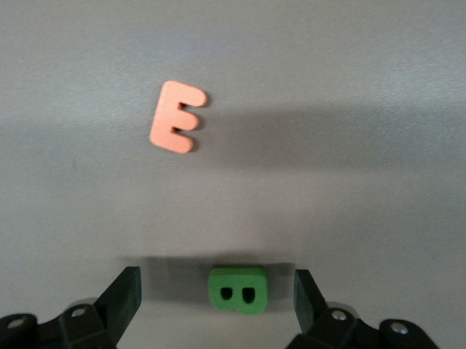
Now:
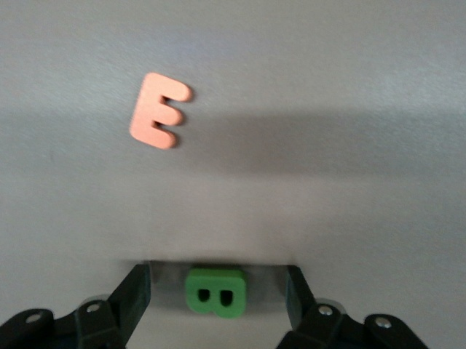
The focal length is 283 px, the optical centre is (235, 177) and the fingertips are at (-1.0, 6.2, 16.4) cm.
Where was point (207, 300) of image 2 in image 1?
[230, 298]
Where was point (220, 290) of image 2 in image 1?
[243, 288]
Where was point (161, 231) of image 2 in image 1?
[182, 232]
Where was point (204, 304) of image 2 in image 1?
[227, 302]
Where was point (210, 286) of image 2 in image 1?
[233, 284]
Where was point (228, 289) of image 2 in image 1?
[250, 287]
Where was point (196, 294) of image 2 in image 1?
[219, 293]
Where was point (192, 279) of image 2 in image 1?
[215, 278]
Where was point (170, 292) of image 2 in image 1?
[192, 292]
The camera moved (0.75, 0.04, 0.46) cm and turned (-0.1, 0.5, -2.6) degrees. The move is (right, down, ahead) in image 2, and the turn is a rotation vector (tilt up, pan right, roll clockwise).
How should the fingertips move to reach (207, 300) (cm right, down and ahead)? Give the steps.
Match in image 1: (230, 298)
Lens distortion: small
Without the rotation = (230, 298) rotated by (0.1, -0.5, 2.6) degrees = (222, 297)
Shift in x = 222 - 207 = 15 px
Pixels from centre = 222 - 235 = -13 px
Depth = (focal length × move right - pixels from centre × move ahead) / shift = (283 × 0.75 - (-13) × 0.46) / 15 = (212.25 - (-5.98)) / 15 = 218.23 / 15 = 14.5 cm
Right of the camera = (x - centre x) × depth / focal length = (207 - 235) × 14.5 / 283 = -1.4 cm
Down from the camera = (y - centre y) × depth / focal length = (300 - 177) × 14.5 / 283 = 6.3 cm
Offset = (right, down, depth) - fingertips = (-1.4, 6.3, 14.5) - (-1.0, 6.2, 16.4) = (-0.4, 0.1, -1.9) cm
Is that point where the fingertips would close? yes
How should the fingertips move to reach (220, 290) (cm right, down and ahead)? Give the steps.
Match in image 1: (243, 288)
Lens distortion: small, but the parallax is too slight for a reliable depth
Depth by eye ≈ 14.5 cm
Right of the camera = (x - centre x) × depth / focal length = (220 - 235) × 14.5 / 283 = -0.8 cm
Down from the camera = (y - centre y) × depth / focal length = (290 - 177) × 14.5 / 283 = 5.8 cm
Offset = (right, down, depth) - fingertips = (-0.8, 5.8, 14.5) - (-1.0, 6.2, 16.4) = (0.2, -0.4, -1.9) cm
Is that point where the fingertips would close? yes
